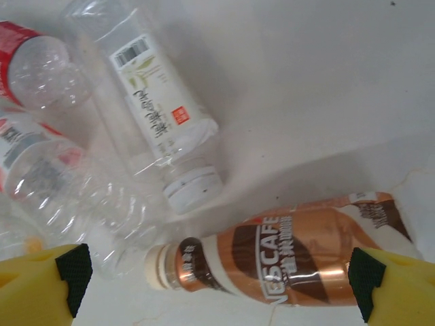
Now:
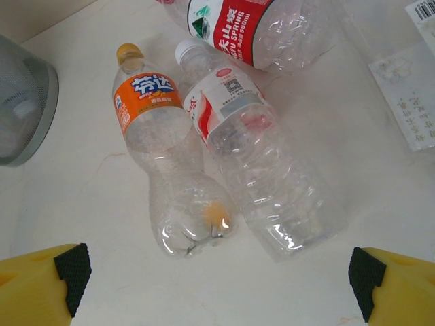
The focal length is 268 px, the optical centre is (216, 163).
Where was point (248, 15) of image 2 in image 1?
[0, 63]
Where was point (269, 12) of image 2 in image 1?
[15, 61]
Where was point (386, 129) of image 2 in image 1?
[144, 151]
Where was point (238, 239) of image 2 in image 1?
hidden
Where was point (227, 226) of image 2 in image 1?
hidden
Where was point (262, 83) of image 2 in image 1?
[51, 120]
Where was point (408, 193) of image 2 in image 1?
[163, 203]
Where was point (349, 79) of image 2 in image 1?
[114, 110]
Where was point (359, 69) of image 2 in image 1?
[120, 100]
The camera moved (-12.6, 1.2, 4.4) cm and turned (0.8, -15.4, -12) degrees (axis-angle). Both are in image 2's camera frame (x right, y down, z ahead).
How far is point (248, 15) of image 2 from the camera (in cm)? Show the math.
Same point in image 1: (0, 63)
Lens distortion: small
With the camera's turn undone = (0, 63) rotated by (-0.8, 15.4, 12) degrees = (120, 52)
Parallax in x = 120 - 248 = -128 px
Pixels from centre = 120 - 216 = -96 px
Depth = (focal length × move right - pixels from centre × move ahead) / parallax = (268 × (-12.6) - (-96) × 4.4) / (-128) = (-3376.8 - (-422.4)) / (-128) = -2954.4 / (-128) = 23.1 cm
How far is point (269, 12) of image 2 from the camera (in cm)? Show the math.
Same point in image 1: (15, 61)
Lens distortion: small
With the camera's turn undone = (15, 61) rotated by (-0.8, 15.4, 12) degrees = (131, 51)
Parallax in x = 131 - 269 = -138 px
Pixels from centre = 131 - 216 = -85 px
Depth = (focal length × move right - pixels from centre × move ahead) / parallax = (268 × (-12.6) - (-85) × 4.4) / (-138) = (-3376.8 - (-374)) / (-138) = -3002.8 / (-138) = 21.8 cm
